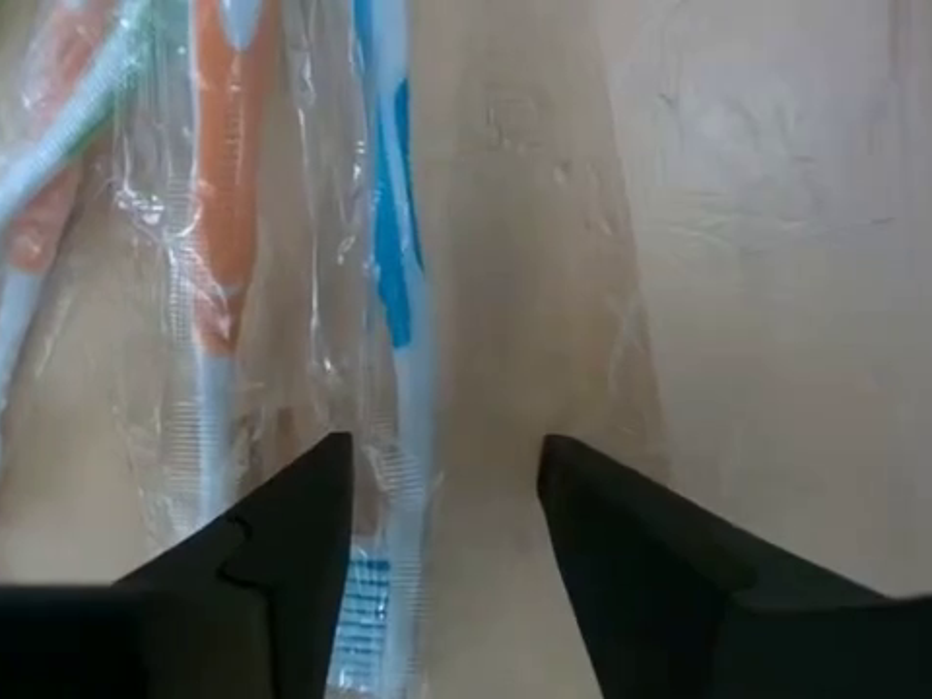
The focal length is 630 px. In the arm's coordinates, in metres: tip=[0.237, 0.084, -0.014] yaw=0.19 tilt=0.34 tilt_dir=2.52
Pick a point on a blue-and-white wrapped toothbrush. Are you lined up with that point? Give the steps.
Blue-and-white wrapped toothbrush: pixel (395, 309)
Going straight down, the gripper lands at: (452, 456)
Error right in the picture ≈ -0.010 m
Error up in the picture ≈ 0.025 m
Picture right, in the arm's axes = (cos(yaw), sin(yaw)) = (cos(0.19), sin(0.19)) = (0.982, 0.189)
Picture up, in the arm's axes = (-sin(yaw), cos(yaw)) = (-0.189, 0.982)
Move = error right × picture right + error up × picture up = -0.010 × (0.982, 0.189) + 0.025 × (-0.189, 0.982) = (-0.015, 0.023) m
New position = tip + move = (0.237, 0.084) + (-0.015, 0.023) = (0.222, 0.107) m
Length of the move = √((-0.015)² + 0.023²) = 0.027 m
Lined up (within 0.02 m)? 0.027 ≥ 0.02, so no
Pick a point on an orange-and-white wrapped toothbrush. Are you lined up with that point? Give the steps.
Orange-and-white wrapped toothbrush: pixel (220, 253)
Going straight down, the gripper lands at: (452, 456)
Error right in the picture ≈ -0.040 m
Error up in the picture ≈ 0.035 m
Picture right, in the arm's axes = (cos(yaw), sin(yaw)) = (cos(0.19), sin(0.19)) = (0.982, 0.189)
Picture up, in the arm's axes = (-sin(yaw), cos(yaw)) = (-0.189, 0.982)
Move = error right × picture right + error up × picture up = -0.040 × (0.982, 0.189) + 0.035 × (-0.189, 0.982) = (-0.046, 0.027) m
New position = tip + move = (0.237, 0.084) + (-0.046, 0.027) = (0.191, 0.111) m
Length of the move = √((-0.046)² + 0.027²) = 0.053 m
Lined up (within 0.02 m)? 0.053 ≥ 0.02, so no
